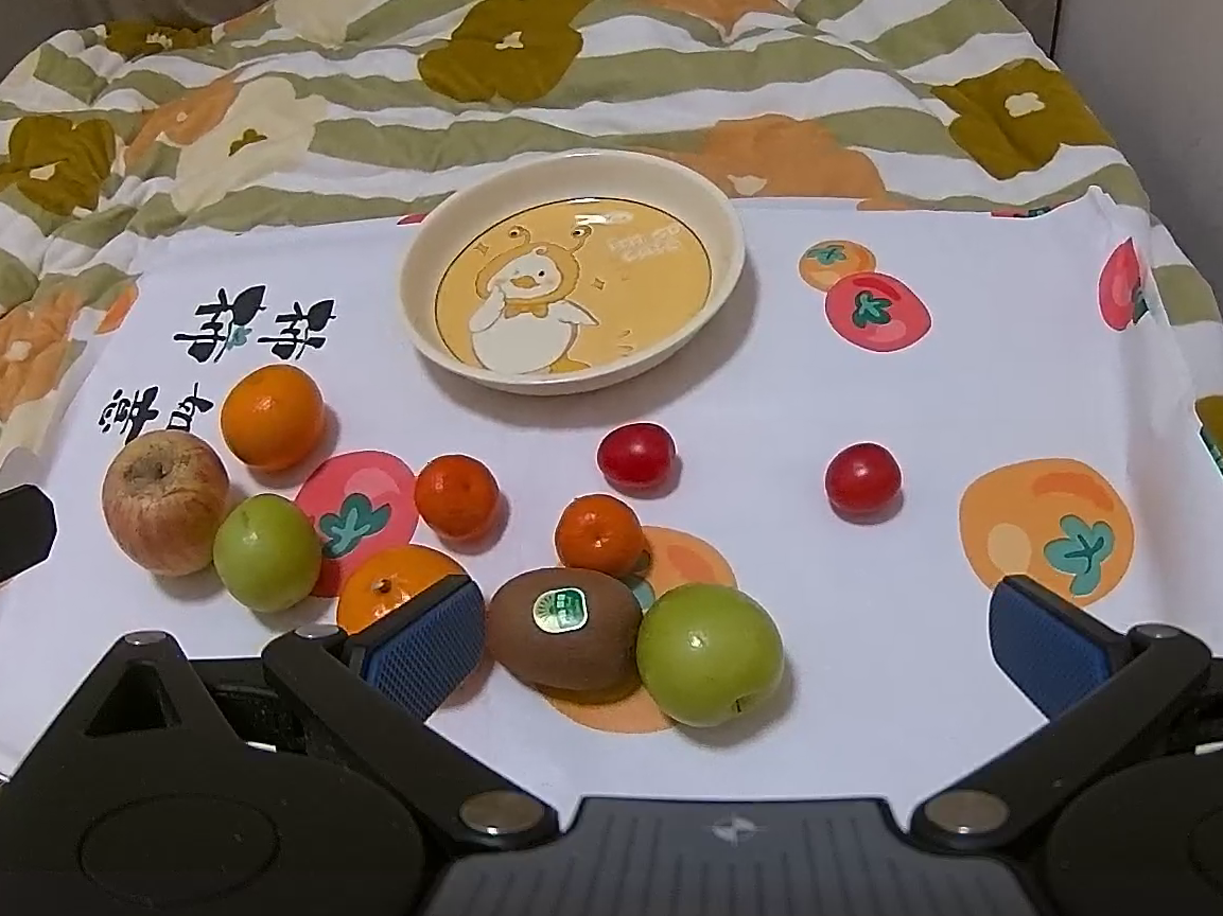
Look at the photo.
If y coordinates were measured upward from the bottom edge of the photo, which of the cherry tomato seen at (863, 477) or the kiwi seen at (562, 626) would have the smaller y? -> the kiwi
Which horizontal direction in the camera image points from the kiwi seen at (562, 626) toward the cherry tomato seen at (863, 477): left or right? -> right
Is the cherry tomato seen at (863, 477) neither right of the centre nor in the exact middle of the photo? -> no
